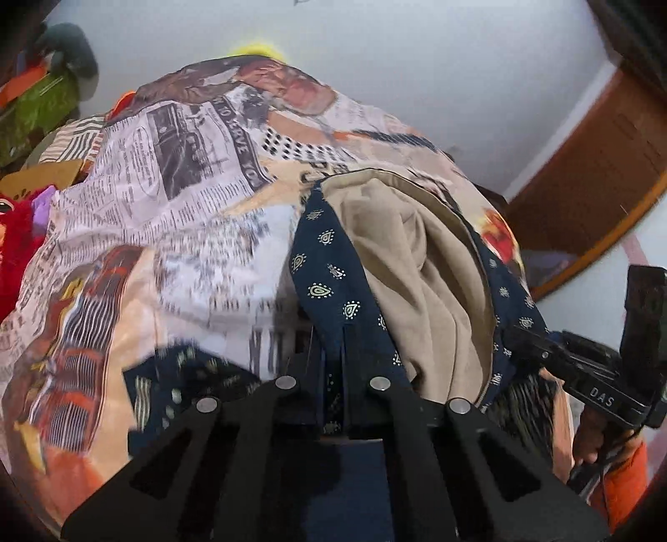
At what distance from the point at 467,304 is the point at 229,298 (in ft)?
0.628

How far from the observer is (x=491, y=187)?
5.952ft

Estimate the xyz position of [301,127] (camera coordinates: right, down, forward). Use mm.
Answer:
(-55, -230, 371)

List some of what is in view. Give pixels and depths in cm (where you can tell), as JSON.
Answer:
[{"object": "bedspread", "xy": [166, 199], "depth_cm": 26.0}, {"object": "wooden door", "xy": [604, 166]}, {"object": "large navy garment", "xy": [329, 271]}]

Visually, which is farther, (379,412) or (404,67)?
(404,67)

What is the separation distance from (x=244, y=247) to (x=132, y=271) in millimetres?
115

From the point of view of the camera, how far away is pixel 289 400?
0.229ft

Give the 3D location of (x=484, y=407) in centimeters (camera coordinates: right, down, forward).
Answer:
(10.9, 10.1, 14.4)

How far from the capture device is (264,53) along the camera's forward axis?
0.796m

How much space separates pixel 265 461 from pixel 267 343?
0.166 meters

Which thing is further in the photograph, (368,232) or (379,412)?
(368,232)

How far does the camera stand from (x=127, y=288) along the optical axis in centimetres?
17.7

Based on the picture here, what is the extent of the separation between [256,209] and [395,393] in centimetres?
26.0

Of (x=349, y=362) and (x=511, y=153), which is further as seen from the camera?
(x=511, y=153)

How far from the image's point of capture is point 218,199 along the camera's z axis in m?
0.286

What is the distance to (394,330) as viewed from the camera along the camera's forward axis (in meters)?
0.134

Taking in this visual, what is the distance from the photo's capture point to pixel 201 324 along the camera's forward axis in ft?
0.640

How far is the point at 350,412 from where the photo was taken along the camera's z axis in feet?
0.218
